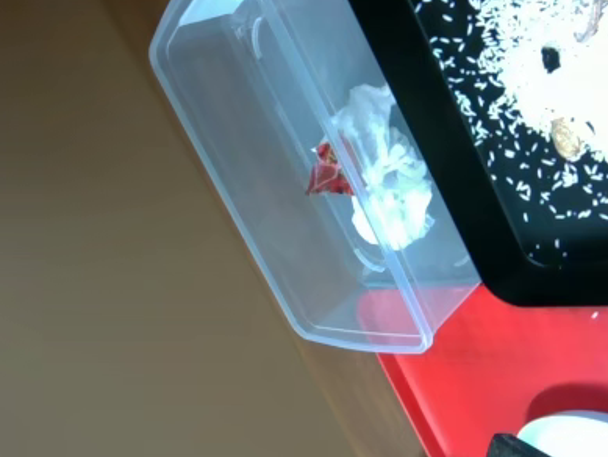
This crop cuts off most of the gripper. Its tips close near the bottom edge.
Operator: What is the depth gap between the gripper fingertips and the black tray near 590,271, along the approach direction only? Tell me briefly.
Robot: 23.6 centimeters more.
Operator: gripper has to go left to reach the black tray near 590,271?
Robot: nope
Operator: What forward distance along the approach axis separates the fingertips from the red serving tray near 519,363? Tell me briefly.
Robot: Still 29.2 centimeters.
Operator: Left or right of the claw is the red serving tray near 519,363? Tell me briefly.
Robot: Right, that's it.
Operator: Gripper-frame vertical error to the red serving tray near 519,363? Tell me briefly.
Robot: Go 18.4 centimeters down.
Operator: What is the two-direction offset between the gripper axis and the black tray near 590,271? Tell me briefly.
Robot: The gripper should go 23.4 centimeters right and 7.0 centimeters down.
